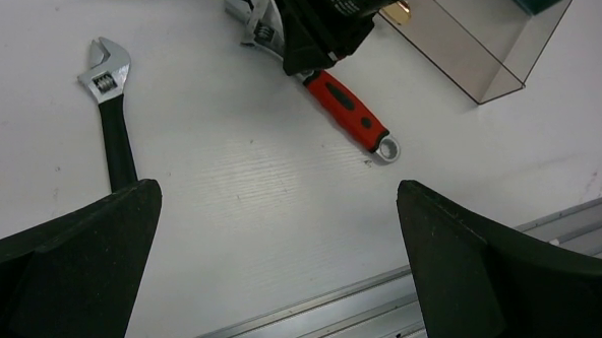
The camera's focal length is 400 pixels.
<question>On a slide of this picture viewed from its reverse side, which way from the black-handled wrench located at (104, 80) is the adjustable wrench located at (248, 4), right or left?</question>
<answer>left</answer>
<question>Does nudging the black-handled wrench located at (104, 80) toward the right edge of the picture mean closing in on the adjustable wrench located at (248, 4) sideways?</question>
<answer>yes</answer>
